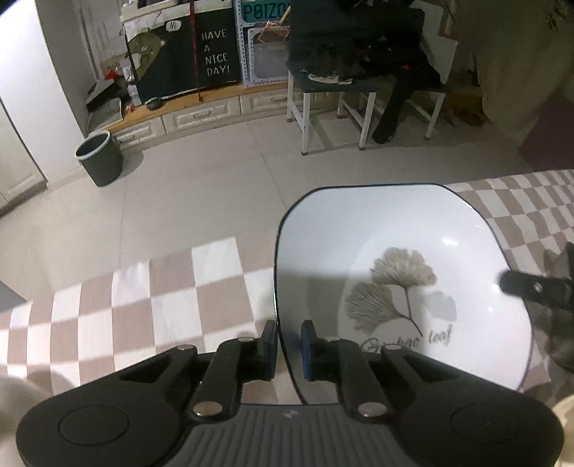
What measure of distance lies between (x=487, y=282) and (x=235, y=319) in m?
0.196

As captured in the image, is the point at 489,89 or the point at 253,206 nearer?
the point at 253,206

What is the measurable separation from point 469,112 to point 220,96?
2.113 metres

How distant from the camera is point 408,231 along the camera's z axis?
0.666ft

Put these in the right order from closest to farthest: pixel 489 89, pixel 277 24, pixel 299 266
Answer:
1. pixel 299 266
2. pixel 277 24
3. pixel 489 89

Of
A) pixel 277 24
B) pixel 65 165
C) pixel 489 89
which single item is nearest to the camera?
pixel 277 24

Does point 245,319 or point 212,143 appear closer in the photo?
point 245,319

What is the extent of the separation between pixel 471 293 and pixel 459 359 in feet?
0.171

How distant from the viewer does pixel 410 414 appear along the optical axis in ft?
0.162

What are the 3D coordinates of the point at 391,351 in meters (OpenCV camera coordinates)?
(0.037, 0.040, 0.086)

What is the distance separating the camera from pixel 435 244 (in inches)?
7.86

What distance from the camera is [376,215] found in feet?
0.662

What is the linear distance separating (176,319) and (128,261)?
110.0cm

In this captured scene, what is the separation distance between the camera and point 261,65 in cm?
140.5

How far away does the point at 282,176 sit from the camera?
138.4 cm

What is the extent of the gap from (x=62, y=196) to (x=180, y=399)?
1.951 metres

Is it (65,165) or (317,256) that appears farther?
(65,165)

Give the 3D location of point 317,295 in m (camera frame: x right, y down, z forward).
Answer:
(0.020, 0.040, 0.178)

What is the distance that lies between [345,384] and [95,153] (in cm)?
162.5

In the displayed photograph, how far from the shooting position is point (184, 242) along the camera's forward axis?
3.789 feet

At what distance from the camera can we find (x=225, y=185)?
1.351 metres

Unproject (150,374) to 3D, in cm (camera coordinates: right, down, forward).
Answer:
(-4.3, 4.2, 7.0)

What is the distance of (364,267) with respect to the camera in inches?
7.70
